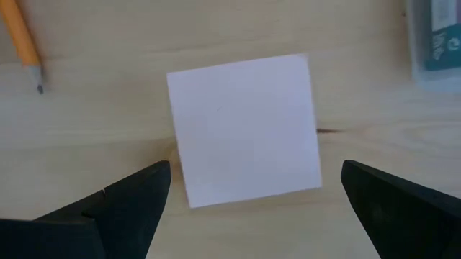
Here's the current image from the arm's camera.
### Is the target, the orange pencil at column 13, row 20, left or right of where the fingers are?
To grasp the orange pencil at column 13, row 20, the jaws have to slide left.

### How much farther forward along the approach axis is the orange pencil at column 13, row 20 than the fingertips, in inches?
Ignoring sideways offset, the orange pencil at column 13, row 20 is ahead of the fingertips along the approach axis by 1.4 in.

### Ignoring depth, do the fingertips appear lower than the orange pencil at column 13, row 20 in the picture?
Yes.

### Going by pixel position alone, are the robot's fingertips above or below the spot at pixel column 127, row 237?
The robot's fingertips appear above the spot at pixel column 127, row 237 in the photo.

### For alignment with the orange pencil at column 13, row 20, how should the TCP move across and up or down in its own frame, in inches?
To line the gripper up with the orange pencil at column 13, row 20 in its own frame, it should move 4.9 in left and 2.7 in up.

